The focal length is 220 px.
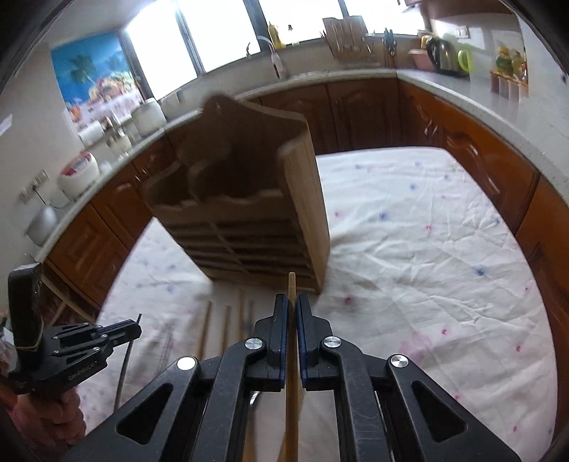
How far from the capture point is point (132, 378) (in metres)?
0.179

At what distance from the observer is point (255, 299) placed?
22.1 cm

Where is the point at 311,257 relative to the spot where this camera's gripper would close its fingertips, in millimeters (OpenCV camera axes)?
(17, -26, 42)

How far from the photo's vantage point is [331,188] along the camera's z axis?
31.4 centimetres

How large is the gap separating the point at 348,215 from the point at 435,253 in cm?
11.8

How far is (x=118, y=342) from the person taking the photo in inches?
6.20

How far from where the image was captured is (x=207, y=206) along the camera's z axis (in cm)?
15.4

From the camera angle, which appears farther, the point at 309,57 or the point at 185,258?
the point at 309,57

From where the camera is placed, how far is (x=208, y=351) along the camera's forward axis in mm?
191

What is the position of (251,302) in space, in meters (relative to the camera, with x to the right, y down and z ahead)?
(-0.039, 0.061, 0.220)

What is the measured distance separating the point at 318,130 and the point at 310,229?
1.076 m

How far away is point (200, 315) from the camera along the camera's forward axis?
22.4 centimetres

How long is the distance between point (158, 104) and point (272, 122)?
6.223 ft

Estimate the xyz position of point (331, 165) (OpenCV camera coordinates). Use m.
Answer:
(0.074, -0.138, 0.361)

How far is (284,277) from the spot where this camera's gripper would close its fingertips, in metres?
0.075

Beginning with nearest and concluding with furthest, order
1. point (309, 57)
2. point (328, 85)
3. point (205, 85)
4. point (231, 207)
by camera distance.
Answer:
point (231, 207) < point (328, 85) < point (309, 57) < point (205, 85)

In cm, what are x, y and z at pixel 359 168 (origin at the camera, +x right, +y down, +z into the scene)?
(11.5, -12.3, 33.1)

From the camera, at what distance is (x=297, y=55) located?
1.106m

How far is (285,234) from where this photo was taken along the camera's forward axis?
0.156m

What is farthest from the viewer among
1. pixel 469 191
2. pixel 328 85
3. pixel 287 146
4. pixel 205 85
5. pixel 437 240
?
pixel 205 85

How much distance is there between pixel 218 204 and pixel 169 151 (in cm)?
144.3

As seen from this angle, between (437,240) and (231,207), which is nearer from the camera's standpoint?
(231,207)

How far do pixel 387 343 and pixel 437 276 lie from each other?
8.4 centimetres

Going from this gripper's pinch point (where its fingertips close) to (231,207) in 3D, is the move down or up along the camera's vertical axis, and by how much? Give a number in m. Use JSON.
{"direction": "up", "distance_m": 0.062}

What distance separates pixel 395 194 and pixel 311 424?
11.08 inches

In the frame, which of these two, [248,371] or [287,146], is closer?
[248,371]

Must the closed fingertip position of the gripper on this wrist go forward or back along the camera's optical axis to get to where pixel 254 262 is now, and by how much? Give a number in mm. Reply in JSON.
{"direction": "forward", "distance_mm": 68}
